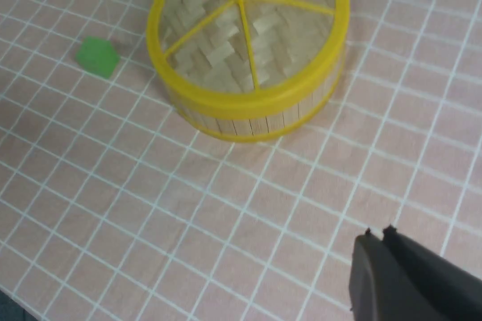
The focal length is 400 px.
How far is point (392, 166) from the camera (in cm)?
44.2
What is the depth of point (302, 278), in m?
0.415
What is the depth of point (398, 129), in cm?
45.7
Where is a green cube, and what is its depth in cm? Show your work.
Location: (97, 56)
Opposite edges: (90, 72), (106, 40)
Span in the image = sqrt((106 - 90)^2 + (72 - 40)^2) = 36 px
Actual span ≈ 5.1 cm
Depth = focal length * actual span / span in the image = 400 * 5.1 / 36 = 56.7 cm
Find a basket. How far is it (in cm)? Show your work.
Location: (247, 54)
Opposite edges: (156, 70), (341, 70)
Span in the image = 341 - 156 = 185 px
Actual span ≈ 20.9 cm
Depth = focal length * actual span / span in the image = 400 * 20.9 / 185 = 45.2 cm
